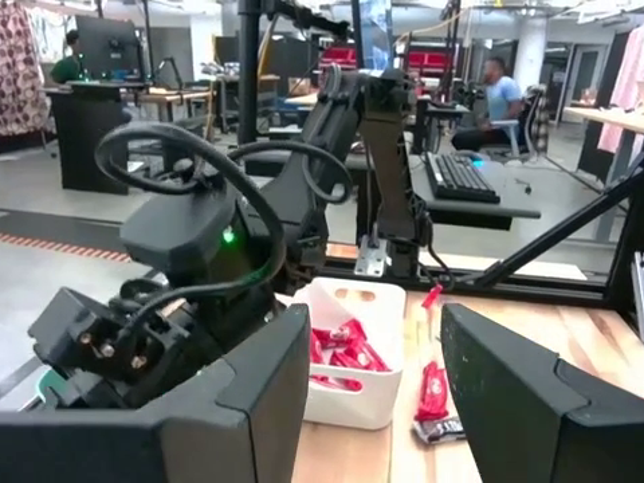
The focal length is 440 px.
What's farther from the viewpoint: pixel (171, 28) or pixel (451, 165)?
Pixel (171, 28)

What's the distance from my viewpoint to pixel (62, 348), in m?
0.23 metres

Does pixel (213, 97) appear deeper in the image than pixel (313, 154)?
Yes

